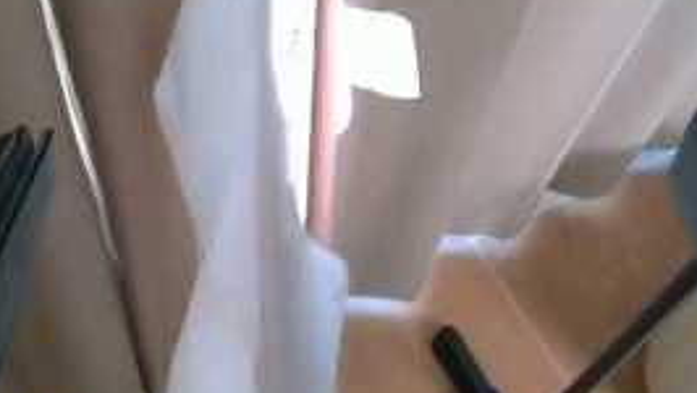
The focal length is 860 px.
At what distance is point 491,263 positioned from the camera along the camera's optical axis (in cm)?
141.9

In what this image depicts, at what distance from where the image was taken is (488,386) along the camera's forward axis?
126.8 cm

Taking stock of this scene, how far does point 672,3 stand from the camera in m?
1.054

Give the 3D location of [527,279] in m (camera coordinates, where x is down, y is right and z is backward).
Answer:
(0.133, 0.288, -1.410)

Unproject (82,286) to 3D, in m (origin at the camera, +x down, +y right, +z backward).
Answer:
(0.088, -0.262, -0.830)

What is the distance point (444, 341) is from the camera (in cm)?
130.9

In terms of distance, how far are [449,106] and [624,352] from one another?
313mm

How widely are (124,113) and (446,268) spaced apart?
0.843 m

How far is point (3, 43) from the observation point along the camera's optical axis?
1.814 ft

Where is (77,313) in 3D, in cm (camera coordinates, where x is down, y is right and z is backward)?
(12.1, -28.2, -87.6)

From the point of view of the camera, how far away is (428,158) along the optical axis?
1.035 metres

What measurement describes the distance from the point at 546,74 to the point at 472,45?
0.217 metres

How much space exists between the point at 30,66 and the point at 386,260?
0.744 metres

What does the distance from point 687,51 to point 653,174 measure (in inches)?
17.32

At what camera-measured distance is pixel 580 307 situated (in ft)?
4.564

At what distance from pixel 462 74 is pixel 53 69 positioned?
46.4 cm

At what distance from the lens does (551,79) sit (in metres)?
1.067

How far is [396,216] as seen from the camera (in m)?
1.140
